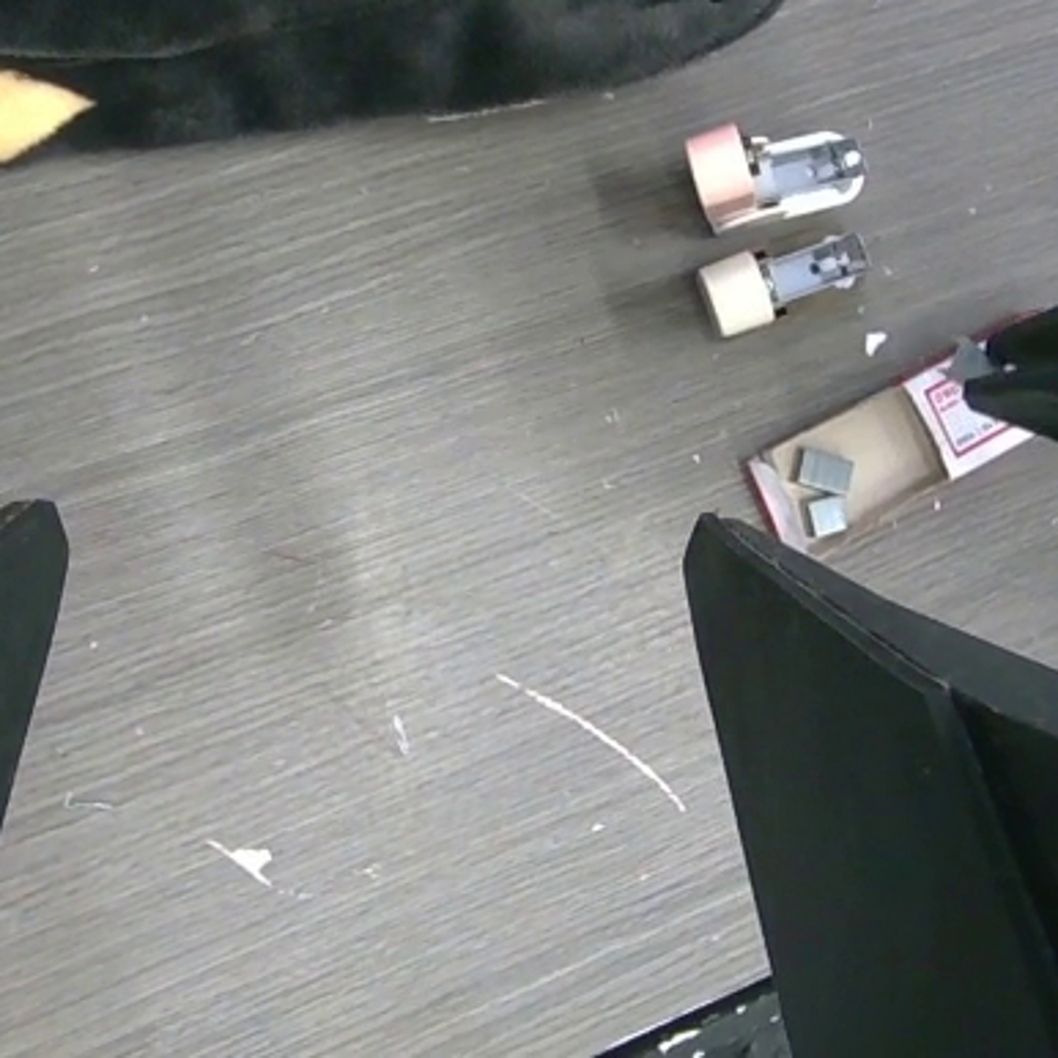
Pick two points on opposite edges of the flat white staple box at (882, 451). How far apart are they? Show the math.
Physical size ≈ 3.7 cm
Endpoints: (858, 404), (906, 497)
Size in the image = √((906 − 858)² + (497 − 404)²) = 105 px
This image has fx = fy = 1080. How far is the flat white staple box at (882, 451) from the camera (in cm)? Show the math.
Depth = focal length × physical size ÷ size in the image = 1080 × 3.7 ÷ 105 = 38.1 cm
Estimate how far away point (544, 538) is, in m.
0.360
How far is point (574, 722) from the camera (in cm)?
35.5
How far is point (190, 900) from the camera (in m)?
0.328
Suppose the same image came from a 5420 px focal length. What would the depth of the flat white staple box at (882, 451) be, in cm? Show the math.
Depth = focal length × physical size ÷ size in the image = 5420 × 3.7 ÷ 105 = 191.0 cm
